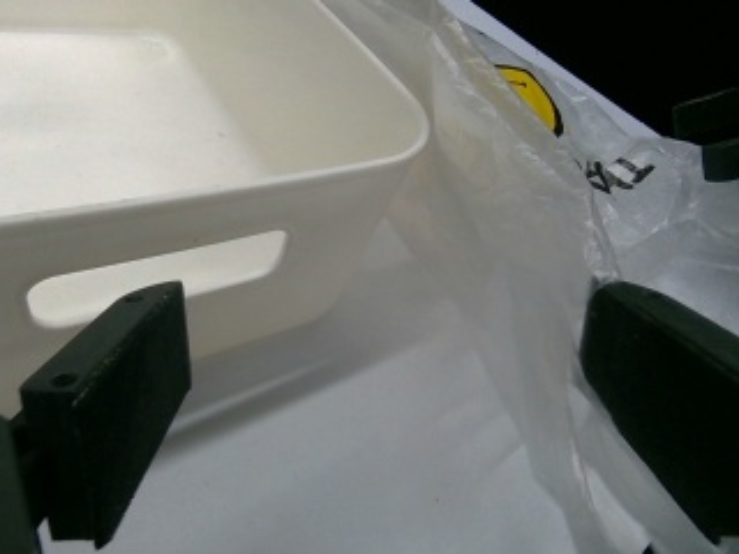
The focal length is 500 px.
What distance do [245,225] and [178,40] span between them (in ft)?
0.857

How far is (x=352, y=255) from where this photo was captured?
186 millimetres

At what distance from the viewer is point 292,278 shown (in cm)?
17.2

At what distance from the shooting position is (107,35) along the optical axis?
1.039 ft

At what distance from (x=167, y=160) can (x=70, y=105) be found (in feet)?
0.219

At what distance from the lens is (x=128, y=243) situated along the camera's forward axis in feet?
0.375

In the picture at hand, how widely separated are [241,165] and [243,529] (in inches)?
7.41

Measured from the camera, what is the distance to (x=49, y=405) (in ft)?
0.194

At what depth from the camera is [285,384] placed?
0.198 metres

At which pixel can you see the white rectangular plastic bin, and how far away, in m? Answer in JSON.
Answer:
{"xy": [130, 148], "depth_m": 0.256}

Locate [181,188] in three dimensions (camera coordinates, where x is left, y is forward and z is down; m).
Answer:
(0.096, 0.248, -0.045)

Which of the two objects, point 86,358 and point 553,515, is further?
point 553,515

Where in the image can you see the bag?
(536, 231)

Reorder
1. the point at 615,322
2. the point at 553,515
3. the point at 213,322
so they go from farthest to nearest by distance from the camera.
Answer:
1. the point at 553,515
2. the point at 213,322
3. the point at 615,322

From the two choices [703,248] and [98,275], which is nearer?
[98,275]

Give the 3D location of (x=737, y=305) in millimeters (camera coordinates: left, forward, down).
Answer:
(-233, 334, 18)

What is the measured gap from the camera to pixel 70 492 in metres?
0.062

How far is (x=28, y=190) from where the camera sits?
0.218 meters

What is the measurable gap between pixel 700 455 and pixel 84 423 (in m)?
0.085
